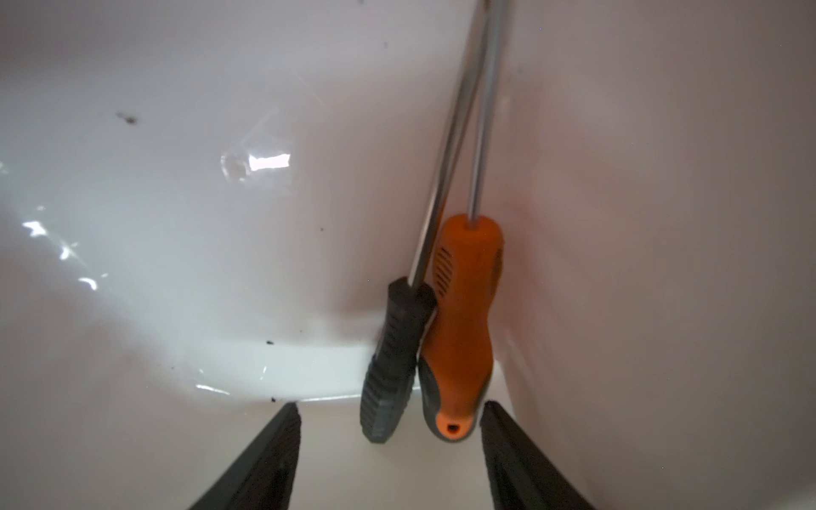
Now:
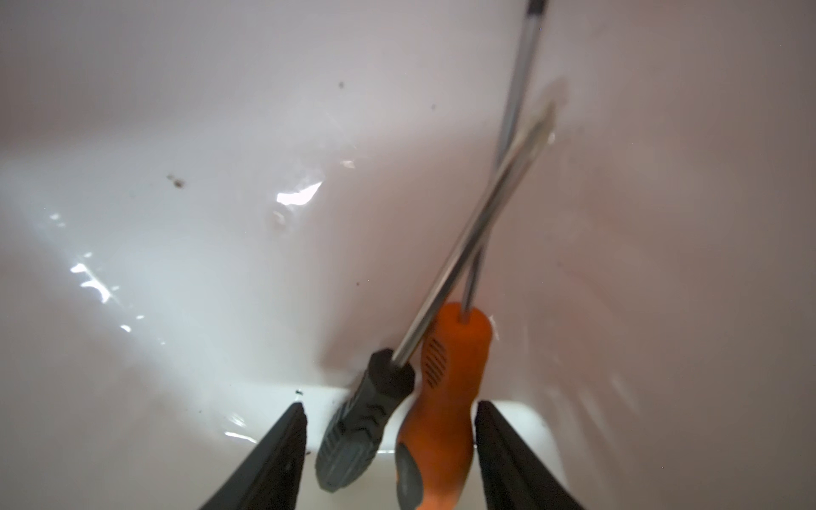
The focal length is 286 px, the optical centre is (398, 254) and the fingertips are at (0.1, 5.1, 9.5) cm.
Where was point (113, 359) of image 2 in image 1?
[77, 313]
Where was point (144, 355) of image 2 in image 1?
[109, 311]
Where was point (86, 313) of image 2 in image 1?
[41, 266]
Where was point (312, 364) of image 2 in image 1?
[293, 320]
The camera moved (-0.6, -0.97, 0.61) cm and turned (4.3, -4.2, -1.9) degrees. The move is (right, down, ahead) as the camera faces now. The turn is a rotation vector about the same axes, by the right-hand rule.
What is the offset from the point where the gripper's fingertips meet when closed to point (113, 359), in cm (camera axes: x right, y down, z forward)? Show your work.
Same point in image 1: (77, 313)
Lens distortion: small
Corrected for the turn = (77, 313) rotated by (-4.3, 4.2, 1.9) degrees = (114, 321)
Shift in y = 321 − 359 = -38 px
Pixels from centre = 321 − 254 = 67 px
Depth = (focal length × move down − pixels from centre × move ahead) / shift = (286 × (-0.97) − 67 × 0.61) / (-38) = (-277.42 − 40.87) / (-38) = -318.29 / (-38) = 8.4 cm
Right of the camera ≈ -8.4 cm
Down from the camera ≈ 2.9 cm
From the fingertips = (right, down, depth) − fingertips = (-8.4, 2.9, 8.4) − (0.1, 5.1, 9.5) = (-8.5, -2.2, -1.1) cm
Between the fingers? no
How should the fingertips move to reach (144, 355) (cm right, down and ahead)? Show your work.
Same point in image 1: (109, 311)
Lens distortion: small
Corrected for the turn = (109, 311) rotated by (-4.3, 4.2, 1.9) degrees = (143, 320)
Shift in y = 320 − 355 = -35 px
Pixels from centre = 320 − 254 = 66 px
Depth = (focal length × move down − pixels from centre × move ahead) / shift = (286 × (-0.97) − 66 × 0.61) / (-35) = (-277.42 − 40.26) / (-35) = -317.68 / (-35) = 9.1 cm
Right of the camera ≈ -8.1 cm
Down from the camera ≈ 3.0 cm
From the fingertips = (right, down, depth) − fingertips = (-8.1, 3.0, 9.1) − (0.1, 5.1, 9.5) = (-8.2, -2.1, -0.4) cm
Between the fingers? no
